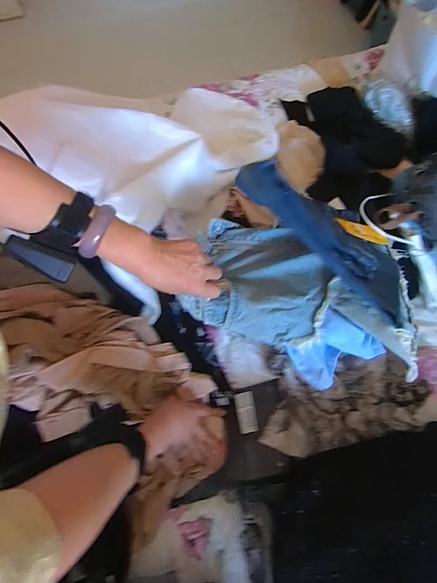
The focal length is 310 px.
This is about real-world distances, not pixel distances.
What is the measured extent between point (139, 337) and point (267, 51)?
1861 mm

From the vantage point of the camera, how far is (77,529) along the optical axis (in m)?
0.35

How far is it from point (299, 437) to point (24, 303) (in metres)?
0.55

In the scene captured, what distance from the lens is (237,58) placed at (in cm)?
170.9

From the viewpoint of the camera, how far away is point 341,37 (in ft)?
4.72

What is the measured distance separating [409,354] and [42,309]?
0.64 m

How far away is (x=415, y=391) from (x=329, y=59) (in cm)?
91.7

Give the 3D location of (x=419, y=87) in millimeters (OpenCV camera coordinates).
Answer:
(505, -512, 651)

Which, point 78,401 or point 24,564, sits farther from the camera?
point 78,401

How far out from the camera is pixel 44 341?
0.59 meters

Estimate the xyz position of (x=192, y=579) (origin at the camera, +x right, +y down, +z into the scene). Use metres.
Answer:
(-0.033, 0.457, 0.574)

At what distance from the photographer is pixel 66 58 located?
5.775ft

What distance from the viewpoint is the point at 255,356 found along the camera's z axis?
2.079 ft

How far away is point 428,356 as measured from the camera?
0.60 m

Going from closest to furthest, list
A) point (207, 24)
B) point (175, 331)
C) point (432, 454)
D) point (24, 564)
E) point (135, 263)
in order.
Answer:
point (24, 564), point (135, 263), point (432, 454), point (175, 331), point (207, 24)

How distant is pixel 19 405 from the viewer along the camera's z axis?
568 millimetres

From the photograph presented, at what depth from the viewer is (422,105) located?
2.189 ft

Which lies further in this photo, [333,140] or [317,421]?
[333,140]

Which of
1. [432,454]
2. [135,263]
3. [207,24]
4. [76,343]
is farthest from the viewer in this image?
[207,24]

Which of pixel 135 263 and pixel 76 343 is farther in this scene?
pixel 76 343

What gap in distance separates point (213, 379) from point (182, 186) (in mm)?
400

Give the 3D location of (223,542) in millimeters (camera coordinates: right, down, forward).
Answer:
(17, 413, 580)

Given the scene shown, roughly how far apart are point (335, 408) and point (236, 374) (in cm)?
20.0
